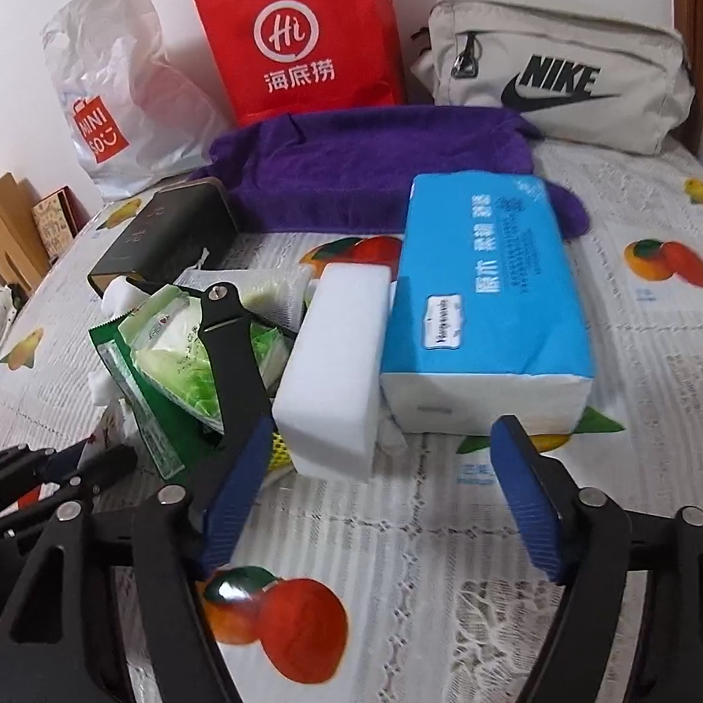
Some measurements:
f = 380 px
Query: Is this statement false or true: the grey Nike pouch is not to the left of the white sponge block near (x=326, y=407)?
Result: true
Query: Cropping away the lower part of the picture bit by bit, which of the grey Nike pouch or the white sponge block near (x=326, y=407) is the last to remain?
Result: the grey Nike pouch
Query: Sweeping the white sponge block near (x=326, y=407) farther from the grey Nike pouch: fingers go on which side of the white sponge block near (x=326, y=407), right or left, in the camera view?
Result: right
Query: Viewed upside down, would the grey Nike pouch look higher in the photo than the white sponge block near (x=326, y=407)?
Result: no
